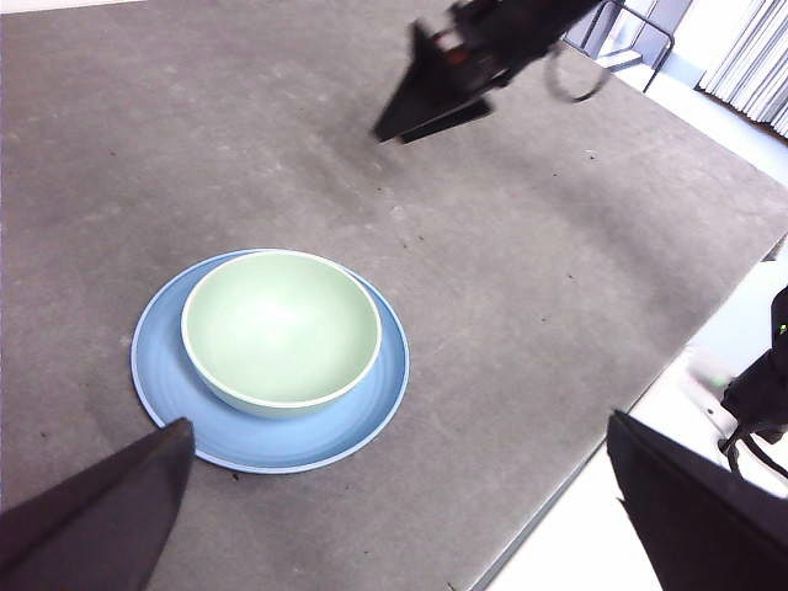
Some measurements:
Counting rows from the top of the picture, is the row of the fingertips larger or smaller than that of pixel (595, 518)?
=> smaller
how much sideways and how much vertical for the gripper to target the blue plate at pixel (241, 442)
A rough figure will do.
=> 11 cm to the left, then 16 cm down
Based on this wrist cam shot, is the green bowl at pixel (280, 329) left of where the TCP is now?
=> yes
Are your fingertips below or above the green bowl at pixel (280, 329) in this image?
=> below
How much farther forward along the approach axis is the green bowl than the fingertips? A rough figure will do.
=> around 31 cm
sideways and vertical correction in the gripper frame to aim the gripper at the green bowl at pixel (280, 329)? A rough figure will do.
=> 10 cm to the left, then 11 cm down
